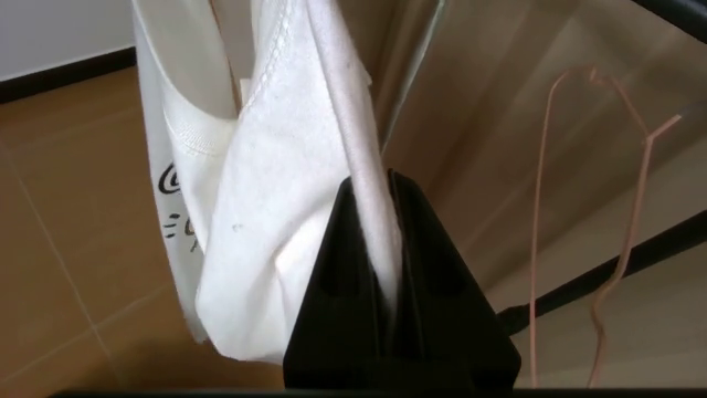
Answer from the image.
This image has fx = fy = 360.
the surface at <396, 107> vs the surface at <83, 169> nearer camera = the surface at <396, 107>
greater camera distance (the surface at <80, 271>, the surface at <612, 366>) = the surface at <80, 271>
the surface at <137, 232> distance from viewpoint = 118.6 centimetres
the surface at <500, 294> z distance from camera = 88.5 centimetres
depth at the surface at <103, 358> = 97.6 centimetres
